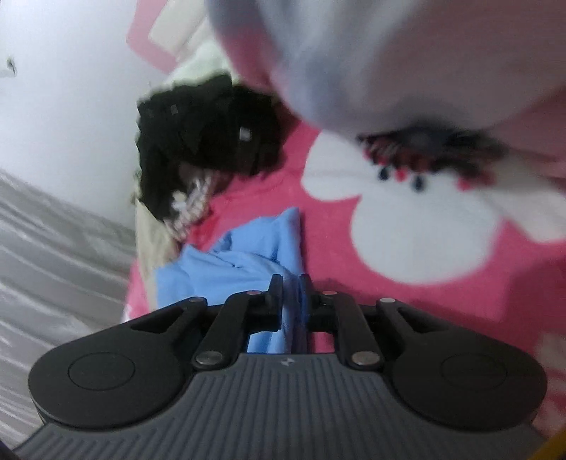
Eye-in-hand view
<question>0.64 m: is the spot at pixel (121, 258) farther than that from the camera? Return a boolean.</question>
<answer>true</answer>
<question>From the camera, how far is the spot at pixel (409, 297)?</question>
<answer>Maybe 11.5 cm.</answer>
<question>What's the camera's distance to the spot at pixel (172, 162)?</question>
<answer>Approximately 33.4 cm.</answer>
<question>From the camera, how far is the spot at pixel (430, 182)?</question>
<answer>Looks like 12.9 cm.</answer>
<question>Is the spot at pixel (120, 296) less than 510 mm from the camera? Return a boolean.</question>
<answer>false</answer>
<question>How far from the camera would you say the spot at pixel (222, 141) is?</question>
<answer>About 27.8 cm from the camera.</answer>
